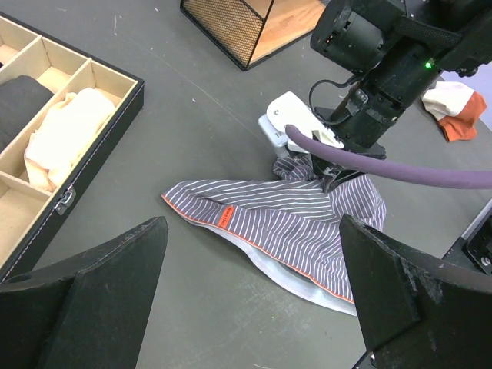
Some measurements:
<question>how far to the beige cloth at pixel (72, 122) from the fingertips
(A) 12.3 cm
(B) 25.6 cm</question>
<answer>(B)</answer>
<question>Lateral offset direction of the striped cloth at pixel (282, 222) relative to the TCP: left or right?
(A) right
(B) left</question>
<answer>(A)</answer>
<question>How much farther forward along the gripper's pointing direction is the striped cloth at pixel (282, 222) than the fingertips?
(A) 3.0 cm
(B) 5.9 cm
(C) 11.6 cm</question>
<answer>(C)</answer>
